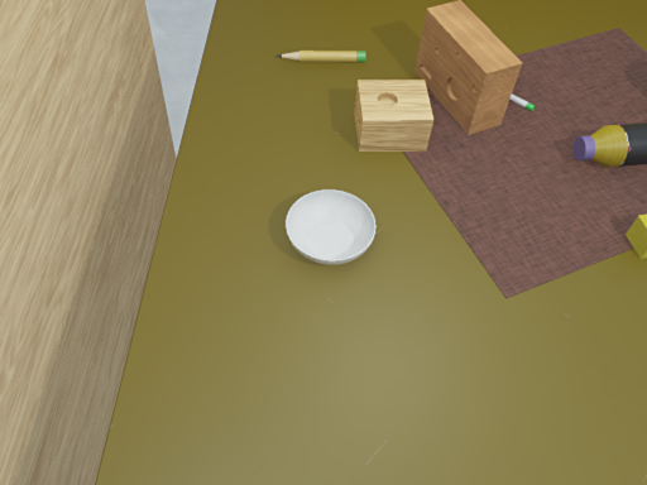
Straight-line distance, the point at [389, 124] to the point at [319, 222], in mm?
154
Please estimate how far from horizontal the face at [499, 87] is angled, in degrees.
90
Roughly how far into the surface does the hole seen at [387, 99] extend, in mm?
10
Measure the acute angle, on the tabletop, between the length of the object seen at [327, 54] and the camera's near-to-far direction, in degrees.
84
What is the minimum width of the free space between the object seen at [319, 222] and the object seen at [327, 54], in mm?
266
